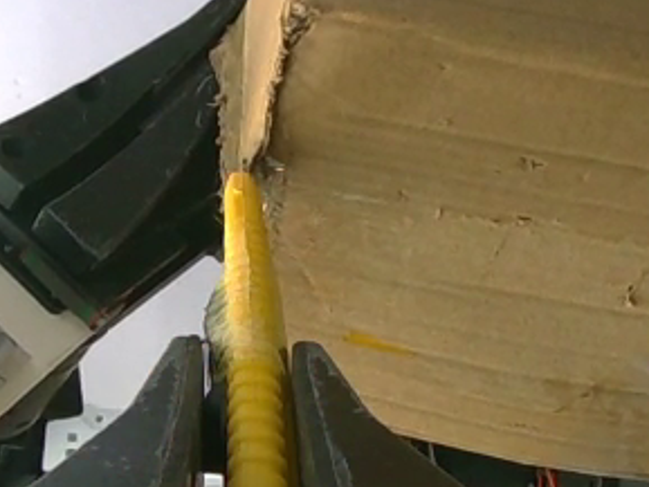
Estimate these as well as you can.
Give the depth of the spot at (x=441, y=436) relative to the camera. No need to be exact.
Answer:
28 centimetres from the camera.
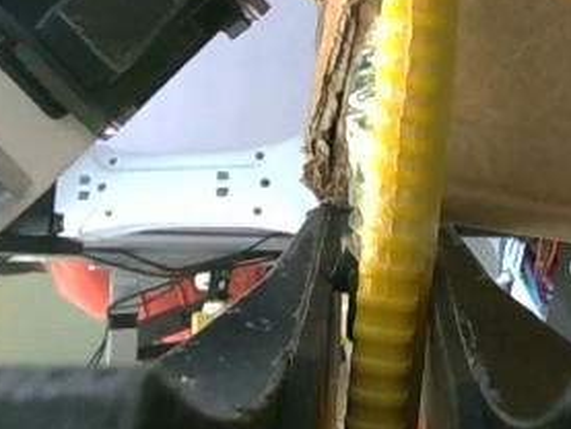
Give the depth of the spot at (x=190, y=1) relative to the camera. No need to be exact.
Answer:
23 centimetres from the camera.
